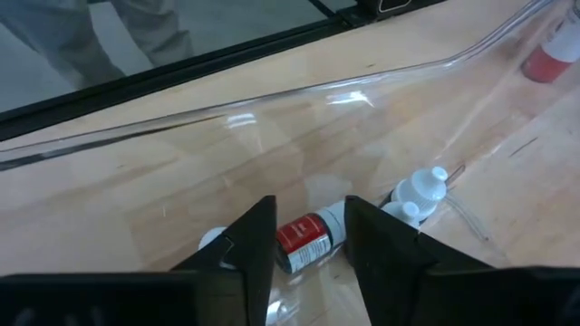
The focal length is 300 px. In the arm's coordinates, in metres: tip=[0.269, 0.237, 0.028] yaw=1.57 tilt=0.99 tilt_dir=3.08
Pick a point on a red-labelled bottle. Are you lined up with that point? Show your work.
Red-labelled bottle: pixel (311, 239)
Spot straight below the gripper: (310, 229)
Offset right in the picture: about 0.000 m
Offset up in the picture: about -0.005 m
Picture right, in the arm's axes = (cos(yaw), sin(yaw)) = (cos(1.57), sin(1.57)) = (0.001, 1.000)
Picture up, in the arm's axes = (-sin(yaw), cos(yaw)) = (-1.000, 0.001)
Move = offset right * picture right + offset up * picture up = 0.000 * (0.001, 1.000) + (-0.005) * (-1.000, 0.001) = (0.005, 0.000) m
New position = tip + move = (0.269, 0.237) + (0.005, 0.000) = (0.274, 0.237) m
Distance to move = sqrt(0.005^2 + 0.000^2) = 0.005 m
Lined up (within 0.02 m)? 0.005 < 0.02, so yes
